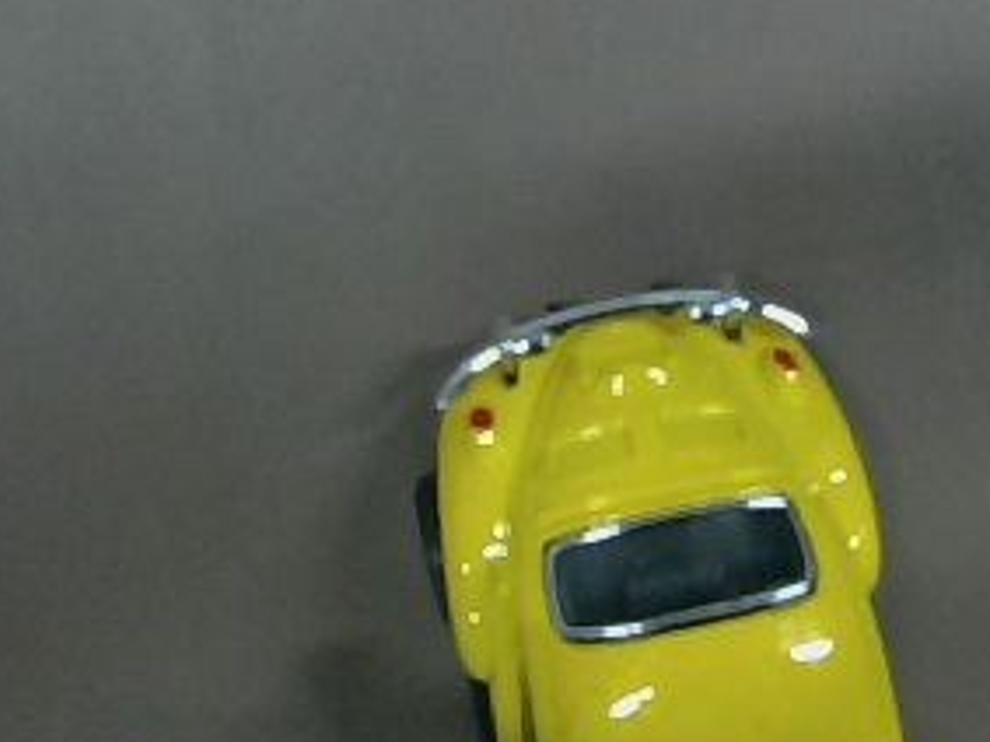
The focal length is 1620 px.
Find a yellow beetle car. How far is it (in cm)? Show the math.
Position in the image: (648, 516)
Edge pixels: (483, 731), (887, 665)
Size in pixels = sqrt((887 - 483)^2 + (731 - 665)^2) = 409 px
True size ≈ 4.0 cm
Depth = focal length * true size / size in pixels = 1620 * 4.0 / 409 = 15.8 cm
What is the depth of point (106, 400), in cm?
17.7
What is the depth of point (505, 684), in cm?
15.7
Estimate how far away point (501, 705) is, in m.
0.158
